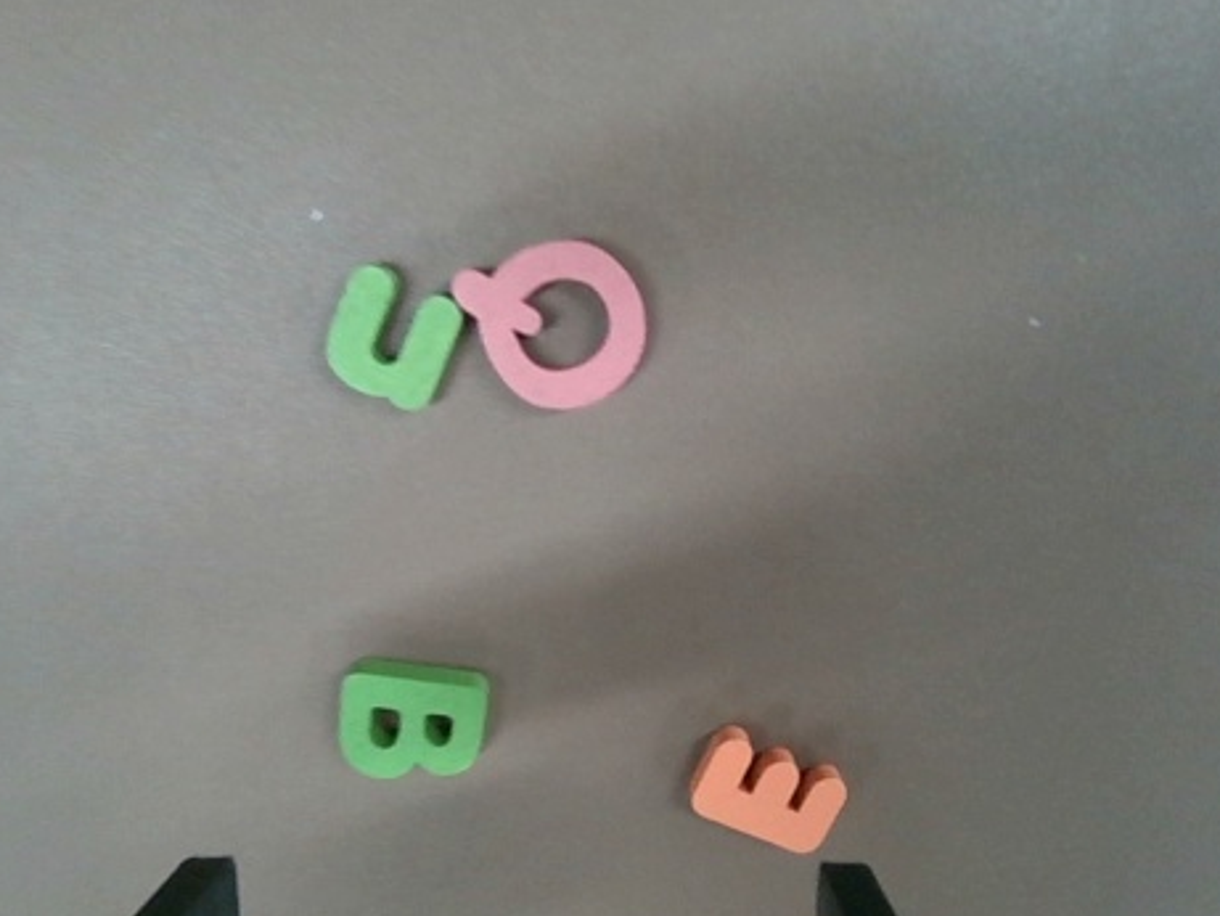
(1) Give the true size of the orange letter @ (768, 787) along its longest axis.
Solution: 3.4 cm
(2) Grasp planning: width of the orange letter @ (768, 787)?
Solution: 2.1 cm
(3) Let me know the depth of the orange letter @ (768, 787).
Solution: 22.8 cm
